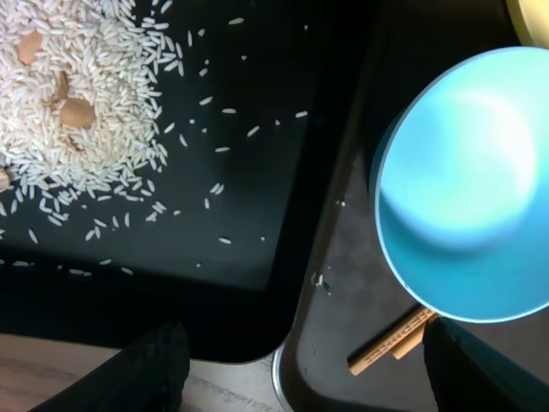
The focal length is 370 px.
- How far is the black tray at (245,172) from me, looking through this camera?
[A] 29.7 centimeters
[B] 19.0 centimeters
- [B]
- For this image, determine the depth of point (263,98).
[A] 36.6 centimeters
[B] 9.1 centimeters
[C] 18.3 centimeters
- [C]
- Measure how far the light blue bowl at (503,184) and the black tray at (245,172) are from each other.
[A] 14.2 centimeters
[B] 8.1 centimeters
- [A]
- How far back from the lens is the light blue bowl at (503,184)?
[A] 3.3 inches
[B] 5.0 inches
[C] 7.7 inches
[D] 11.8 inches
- [C]
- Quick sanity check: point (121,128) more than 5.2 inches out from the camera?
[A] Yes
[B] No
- [A]
